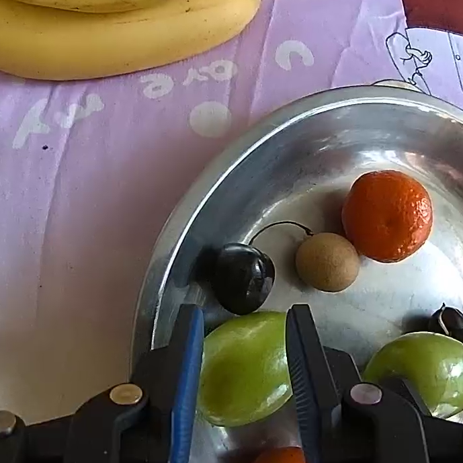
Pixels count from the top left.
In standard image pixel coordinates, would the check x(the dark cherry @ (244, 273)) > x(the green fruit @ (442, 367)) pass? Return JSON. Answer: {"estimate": "no"}
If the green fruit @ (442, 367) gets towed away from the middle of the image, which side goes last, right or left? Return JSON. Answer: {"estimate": "left"}
